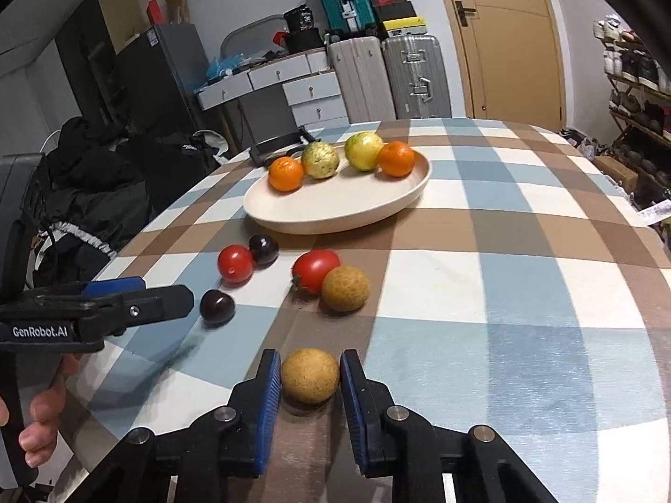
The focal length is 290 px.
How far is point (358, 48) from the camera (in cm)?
121.2
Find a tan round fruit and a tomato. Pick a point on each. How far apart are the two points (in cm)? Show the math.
Tan round fruit: pixel (309, 374), depth ≈ 11.4 cm
Tomato: pixel (312, 266), depth ≈ 17.9 cm
Offset across the image ≈ 4.9 cm
Depth offset = 17.9 − 11.4 = 6.5 cm
Distance = √(offset across the image² + depth offset²) = √(4.9² + 6.5²) = 8.1 cm
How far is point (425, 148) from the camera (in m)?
0.353
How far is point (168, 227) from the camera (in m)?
0.386
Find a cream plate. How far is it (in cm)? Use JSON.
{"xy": [348, 201], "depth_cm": 27.6}
